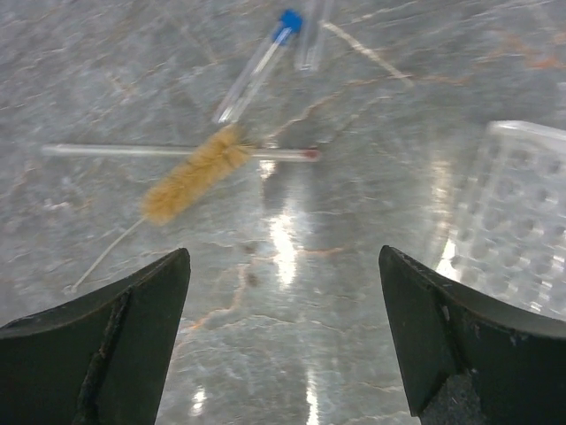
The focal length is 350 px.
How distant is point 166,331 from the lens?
0.122 m

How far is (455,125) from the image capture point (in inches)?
8.69

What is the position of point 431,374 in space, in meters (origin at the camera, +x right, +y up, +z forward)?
(0.041, -0.046, 0.098)

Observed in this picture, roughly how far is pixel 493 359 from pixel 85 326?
8.5 centimetres

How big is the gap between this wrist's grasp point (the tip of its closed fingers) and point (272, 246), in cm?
10.7

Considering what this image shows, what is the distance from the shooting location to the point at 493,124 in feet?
0.714

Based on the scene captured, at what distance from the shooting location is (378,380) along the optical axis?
0.889ft

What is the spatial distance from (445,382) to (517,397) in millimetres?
28

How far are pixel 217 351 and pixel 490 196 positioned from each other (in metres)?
0.234

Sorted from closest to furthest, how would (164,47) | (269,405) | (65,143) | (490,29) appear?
(490,29) < (164,47) < (65,143) < (269,405)

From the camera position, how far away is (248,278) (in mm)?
264

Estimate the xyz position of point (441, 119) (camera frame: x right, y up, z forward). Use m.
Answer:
(0.098, 0.060, 0.221)

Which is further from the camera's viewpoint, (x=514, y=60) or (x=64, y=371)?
(x=514, y=60)

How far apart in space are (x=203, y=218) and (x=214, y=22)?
0.132m

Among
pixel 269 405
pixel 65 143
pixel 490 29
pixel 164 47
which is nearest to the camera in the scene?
pixel 490 29

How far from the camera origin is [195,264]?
0.266 m

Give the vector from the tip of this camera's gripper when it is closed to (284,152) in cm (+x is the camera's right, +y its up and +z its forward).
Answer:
(-0.1, 6.0, 8.7)

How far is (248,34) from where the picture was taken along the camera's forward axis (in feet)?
0.731

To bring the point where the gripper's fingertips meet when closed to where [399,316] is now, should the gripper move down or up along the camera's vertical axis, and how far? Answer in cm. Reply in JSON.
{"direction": "down", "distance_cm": 1.8}

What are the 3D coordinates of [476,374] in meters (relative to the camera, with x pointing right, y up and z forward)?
(0.041, -0.035, 0.074)

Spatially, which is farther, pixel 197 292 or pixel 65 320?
pixel 197 292

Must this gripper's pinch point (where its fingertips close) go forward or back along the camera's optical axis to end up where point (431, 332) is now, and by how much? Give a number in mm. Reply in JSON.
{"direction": "back", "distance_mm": 52}

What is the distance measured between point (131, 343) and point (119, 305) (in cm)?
1.3

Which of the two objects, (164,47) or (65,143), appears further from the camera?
(65,143)

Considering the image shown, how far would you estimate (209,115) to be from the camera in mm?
238

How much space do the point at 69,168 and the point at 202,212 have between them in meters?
0.108

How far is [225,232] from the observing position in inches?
10.12
